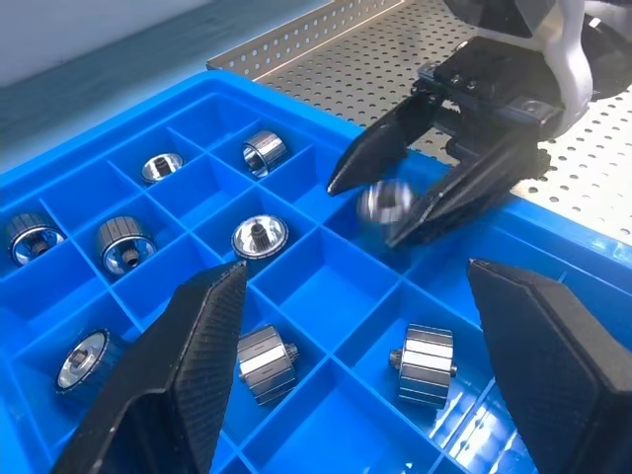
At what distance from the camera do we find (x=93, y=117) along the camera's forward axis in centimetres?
42.4

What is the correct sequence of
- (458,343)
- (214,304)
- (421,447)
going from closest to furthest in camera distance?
1. (214,304)
2. (421,447)
3. (458,343)

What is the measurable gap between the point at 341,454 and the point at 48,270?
0.655 ft

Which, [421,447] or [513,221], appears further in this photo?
[513,221]

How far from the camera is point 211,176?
29.0cm

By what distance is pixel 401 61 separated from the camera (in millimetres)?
435

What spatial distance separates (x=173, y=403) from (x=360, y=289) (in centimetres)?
17.4

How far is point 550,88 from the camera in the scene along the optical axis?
0.167 meters

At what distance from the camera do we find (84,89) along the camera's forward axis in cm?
46.6

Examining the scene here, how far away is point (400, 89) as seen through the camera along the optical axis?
1.298ft

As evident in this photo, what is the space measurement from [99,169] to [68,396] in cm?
16.5

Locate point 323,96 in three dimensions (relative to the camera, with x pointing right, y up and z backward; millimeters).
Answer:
(7, 151, -405)

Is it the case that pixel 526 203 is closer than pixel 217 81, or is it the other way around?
pixel 526 203

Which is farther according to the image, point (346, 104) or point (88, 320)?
point (346, 104)

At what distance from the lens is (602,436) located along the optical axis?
0.198ft

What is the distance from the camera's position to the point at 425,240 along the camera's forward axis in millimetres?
180

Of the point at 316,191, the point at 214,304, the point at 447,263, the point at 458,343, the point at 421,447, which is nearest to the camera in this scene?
the point at 214,304

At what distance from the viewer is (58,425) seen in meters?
0.165

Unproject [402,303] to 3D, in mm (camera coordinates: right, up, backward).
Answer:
(45, -33, -203)

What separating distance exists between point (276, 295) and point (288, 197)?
8.2 centimetres

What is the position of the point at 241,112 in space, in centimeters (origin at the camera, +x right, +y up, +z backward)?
(-6.1, 10.4, -31.4)

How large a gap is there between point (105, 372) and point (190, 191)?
138mm

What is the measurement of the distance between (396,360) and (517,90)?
134mm
